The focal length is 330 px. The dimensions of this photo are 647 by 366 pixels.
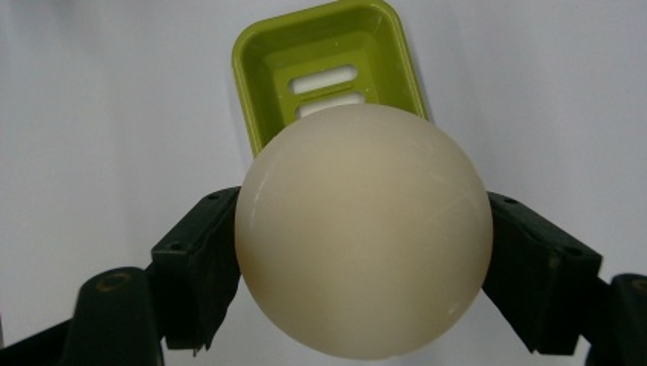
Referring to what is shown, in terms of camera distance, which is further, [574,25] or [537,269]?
[574,25]

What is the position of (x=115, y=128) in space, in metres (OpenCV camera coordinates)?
(-0.134, -0.035, 0.213)

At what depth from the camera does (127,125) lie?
213 mm

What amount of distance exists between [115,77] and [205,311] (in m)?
0.207

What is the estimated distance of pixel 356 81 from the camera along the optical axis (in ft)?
0.656

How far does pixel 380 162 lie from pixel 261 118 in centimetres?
12.2

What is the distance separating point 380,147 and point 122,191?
196mm

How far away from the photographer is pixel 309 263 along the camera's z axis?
0.076 metres

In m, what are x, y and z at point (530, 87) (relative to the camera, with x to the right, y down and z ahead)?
(0.130, -0.060, 0.207)

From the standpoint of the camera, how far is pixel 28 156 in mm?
213

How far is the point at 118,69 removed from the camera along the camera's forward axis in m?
0.216

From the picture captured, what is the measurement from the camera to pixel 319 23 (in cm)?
18.1

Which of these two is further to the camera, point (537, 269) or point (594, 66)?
point (594, 66)

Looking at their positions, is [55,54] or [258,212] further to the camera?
[55,54]

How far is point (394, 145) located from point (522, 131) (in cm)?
17.2

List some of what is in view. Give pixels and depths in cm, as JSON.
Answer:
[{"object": "dish", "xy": [328, 64], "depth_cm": 20.1}, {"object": "round cream soap", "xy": [365, 229], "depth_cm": 7.4}]

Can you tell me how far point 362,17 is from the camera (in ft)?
0.602

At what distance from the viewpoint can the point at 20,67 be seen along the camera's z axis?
218mm
